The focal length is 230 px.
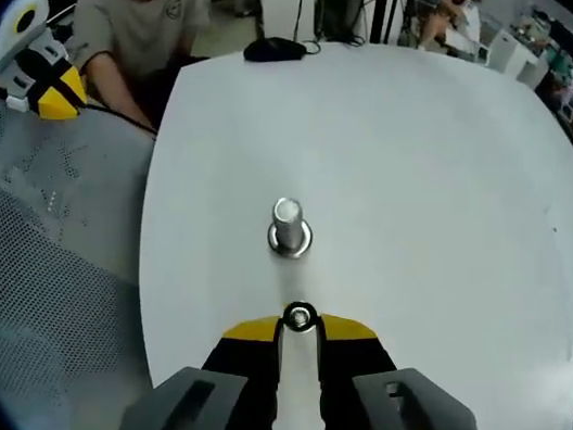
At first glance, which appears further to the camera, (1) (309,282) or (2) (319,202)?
(2) (319,202)

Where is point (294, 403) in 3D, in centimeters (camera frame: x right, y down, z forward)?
(0.7, 16.0, 14.6)

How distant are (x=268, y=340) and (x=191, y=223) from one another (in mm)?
171

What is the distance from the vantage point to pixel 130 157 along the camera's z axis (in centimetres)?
24.6

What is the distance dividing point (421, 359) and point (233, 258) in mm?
201

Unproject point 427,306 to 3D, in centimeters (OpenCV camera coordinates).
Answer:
(13.1, 8.6, 17.2)

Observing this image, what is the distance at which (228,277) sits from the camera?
196 millimetres

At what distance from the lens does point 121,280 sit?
201 mm

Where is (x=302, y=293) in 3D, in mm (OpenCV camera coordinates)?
(13, 67, 187)

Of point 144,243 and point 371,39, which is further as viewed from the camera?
point 371,39

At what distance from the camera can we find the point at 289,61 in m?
0.34

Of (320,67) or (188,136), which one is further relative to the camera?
(320,67)

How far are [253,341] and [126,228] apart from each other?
0.767ft

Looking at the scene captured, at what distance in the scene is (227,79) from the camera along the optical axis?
0.33m

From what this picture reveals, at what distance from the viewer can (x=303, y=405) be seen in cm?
14.5

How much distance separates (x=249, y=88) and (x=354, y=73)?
0.18 meters

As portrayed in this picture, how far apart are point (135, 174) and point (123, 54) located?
68.2cm

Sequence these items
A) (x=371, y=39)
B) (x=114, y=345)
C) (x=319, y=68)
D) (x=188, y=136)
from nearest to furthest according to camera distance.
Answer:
(x=114, y=345), (x=188, y=136), (x=319, y=68), (x=371, y=39)

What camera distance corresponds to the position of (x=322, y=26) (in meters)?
1.73

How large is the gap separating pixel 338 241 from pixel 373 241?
3.5 centimetres

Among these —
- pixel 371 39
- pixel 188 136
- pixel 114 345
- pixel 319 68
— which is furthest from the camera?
pixel 371 39

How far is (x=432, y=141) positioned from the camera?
25.3 cm

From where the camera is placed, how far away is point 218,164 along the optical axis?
249 millimetres
